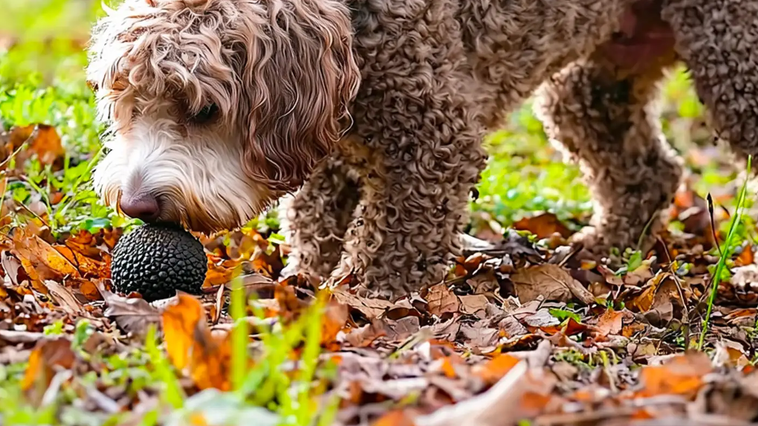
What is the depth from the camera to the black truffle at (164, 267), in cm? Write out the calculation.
Opposite edges: (111, 262), (207, 262)
Actual size across the view: about 26.8 cm
Size in pixels = 207 - 111 = 96 px
Focal length: about 1270 px
Distance from the camera = focal length * actual size / size in pixels = 1270 * 26.8 / 96 = 354.5 cm
